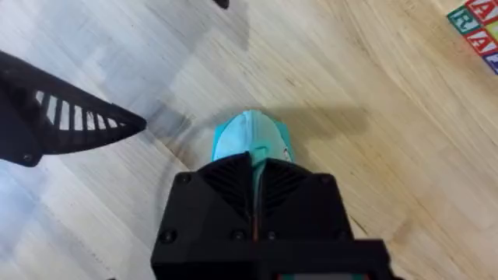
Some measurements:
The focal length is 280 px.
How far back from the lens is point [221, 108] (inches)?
12.2

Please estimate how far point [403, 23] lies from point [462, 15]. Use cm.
5.5

